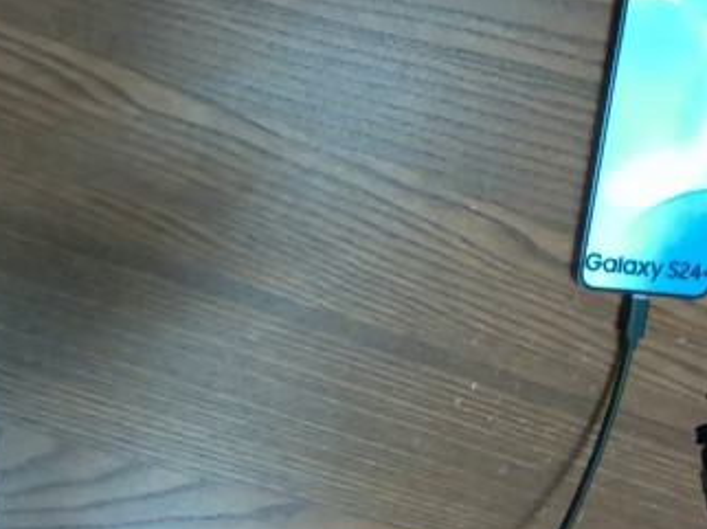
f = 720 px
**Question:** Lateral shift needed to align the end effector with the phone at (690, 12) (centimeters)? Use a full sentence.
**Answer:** The left/right displacement of the phone at (690, 12) relative to the tool tip is 17 cm right.

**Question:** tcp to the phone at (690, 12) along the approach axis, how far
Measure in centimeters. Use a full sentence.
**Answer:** The approach depth from the fingertips to the phone at (690, 12) is about 27 cm.

